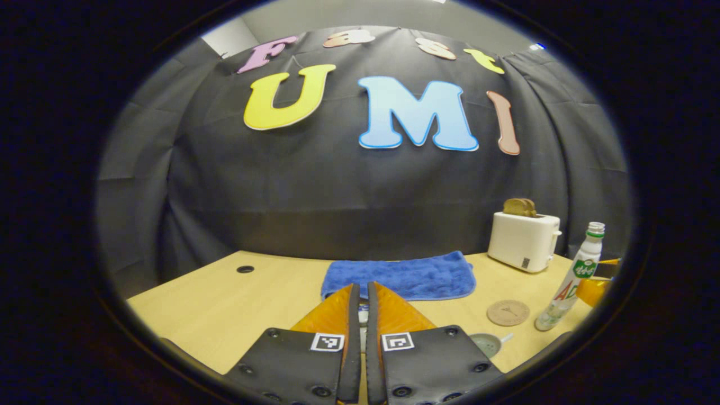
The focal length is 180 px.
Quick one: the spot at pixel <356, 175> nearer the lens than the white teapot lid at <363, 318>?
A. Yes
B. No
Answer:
B. No
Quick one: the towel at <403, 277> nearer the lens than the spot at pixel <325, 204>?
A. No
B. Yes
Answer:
B. Yes
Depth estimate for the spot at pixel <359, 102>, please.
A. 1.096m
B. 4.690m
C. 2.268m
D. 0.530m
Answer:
D. 0.530m
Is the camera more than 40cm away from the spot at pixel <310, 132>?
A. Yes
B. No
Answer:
A. Yes
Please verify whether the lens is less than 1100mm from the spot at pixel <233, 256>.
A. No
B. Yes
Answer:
B. Yes
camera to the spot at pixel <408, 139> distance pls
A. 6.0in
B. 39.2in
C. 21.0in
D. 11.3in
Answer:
C. 21.0in
